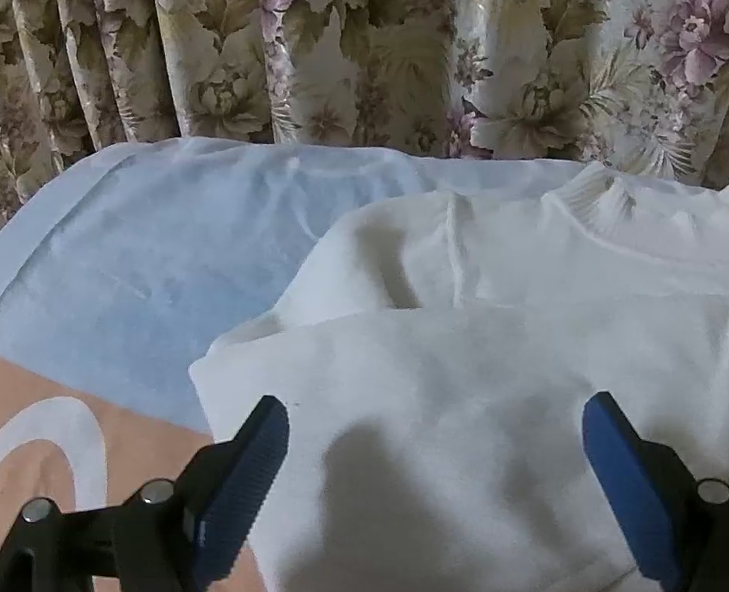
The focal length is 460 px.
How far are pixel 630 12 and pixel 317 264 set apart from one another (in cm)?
45.3

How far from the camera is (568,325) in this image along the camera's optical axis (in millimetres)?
187

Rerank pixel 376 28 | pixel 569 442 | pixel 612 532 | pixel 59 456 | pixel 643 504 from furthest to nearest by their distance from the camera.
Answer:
pixel 376 28
pixel 59 456
pixel 569 442
pixel 612 532
pixel 643 504

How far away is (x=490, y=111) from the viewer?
46.8 centimetres

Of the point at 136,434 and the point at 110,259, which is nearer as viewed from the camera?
the point at 136,434

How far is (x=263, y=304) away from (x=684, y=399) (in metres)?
0.195

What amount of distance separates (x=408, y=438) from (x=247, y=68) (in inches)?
21.71

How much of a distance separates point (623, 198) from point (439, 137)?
35.7cm

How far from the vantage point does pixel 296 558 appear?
0.398 ft

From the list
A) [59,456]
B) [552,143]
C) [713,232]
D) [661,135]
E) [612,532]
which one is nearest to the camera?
[612,532]

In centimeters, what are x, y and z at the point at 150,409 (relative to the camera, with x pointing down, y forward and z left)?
(4.9, 18.1, 9.4)

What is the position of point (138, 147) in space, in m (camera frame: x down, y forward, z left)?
(-0.123, 0.353, 0.200)

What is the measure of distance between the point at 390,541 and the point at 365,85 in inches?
19.33

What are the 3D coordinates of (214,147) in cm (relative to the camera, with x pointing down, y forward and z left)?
(-11.2, 33.5, 11.9)

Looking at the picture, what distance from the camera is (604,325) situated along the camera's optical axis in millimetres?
185

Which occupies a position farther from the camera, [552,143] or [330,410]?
[552,143]

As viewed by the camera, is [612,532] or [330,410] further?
[330,410]

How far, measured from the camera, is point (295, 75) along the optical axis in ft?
1.440

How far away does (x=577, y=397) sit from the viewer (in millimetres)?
159

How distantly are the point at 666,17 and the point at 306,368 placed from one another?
464 mm

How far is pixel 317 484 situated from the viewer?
137mm

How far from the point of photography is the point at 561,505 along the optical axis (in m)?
0.127

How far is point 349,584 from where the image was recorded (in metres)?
0.117
